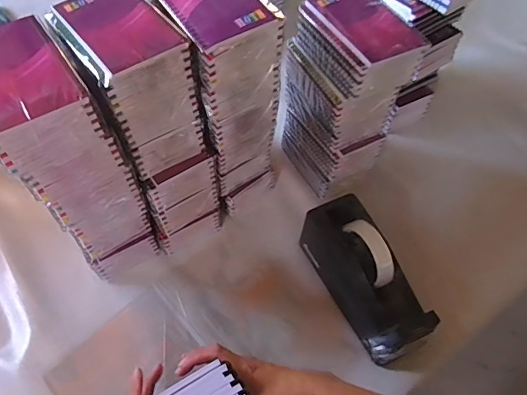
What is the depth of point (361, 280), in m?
0.53
